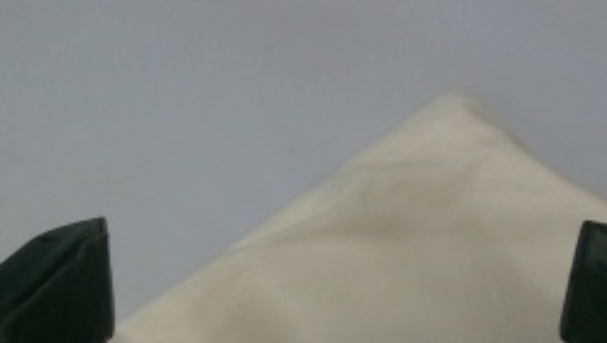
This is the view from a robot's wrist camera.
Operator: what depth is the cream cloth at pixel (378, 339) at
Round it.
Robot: I'd say 15 cm.
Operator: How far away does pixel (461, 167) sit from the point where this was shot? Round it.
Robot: It's about 18 cm away.
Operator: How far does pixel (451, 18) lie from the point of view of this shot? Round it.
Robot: The depth is 28 cm.
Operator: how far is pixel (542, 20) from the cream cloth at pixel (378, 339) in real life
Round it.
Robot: ~20 cm
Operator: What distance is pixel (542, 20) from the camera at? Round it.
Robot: Its depth is about 27 cm.
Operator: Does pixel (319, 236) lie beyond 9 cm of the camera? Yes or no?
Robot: yes
